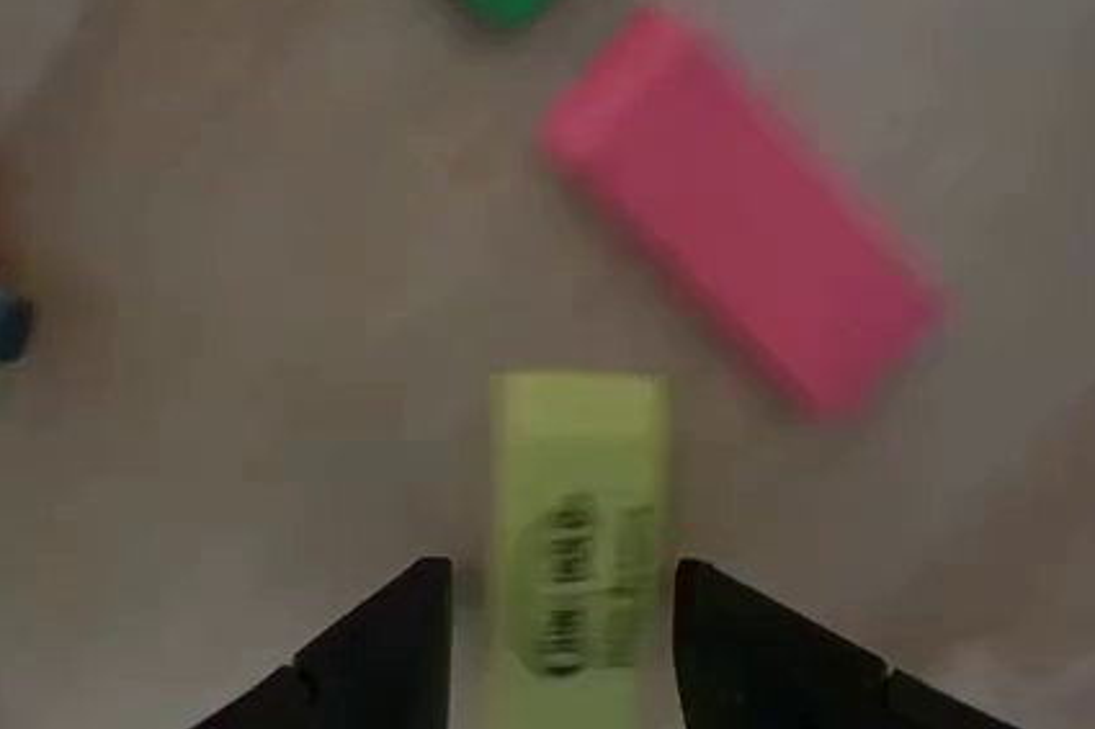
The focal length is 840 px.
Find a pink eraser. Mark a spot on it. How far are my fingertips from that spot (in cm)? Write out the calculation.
Where the fingertips would meet: at (572, 604), depth ≈ 11.0 cm
Pink eraser: at (743, 212), depth ≈ 9.9 cm
Ahead = object depth - fingertip depth = 9.9 - 11.0 = -1.1 cm
Right of the fingertips ≈ 1.9 cm
Down from the fingertips ≈ -4.8 cm
Total distance = √(ahead² + right² + down²) = √((-1.1)² + 1.9² + (-4.8)²) = 5.3 cm
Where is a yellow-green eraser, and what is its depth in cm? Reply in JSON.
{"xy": [573, 555], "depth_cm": 11.1}
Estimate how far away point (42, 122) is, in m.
0.10
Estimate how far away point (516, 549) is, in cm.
11.1
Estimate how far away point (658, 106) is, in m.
0.10
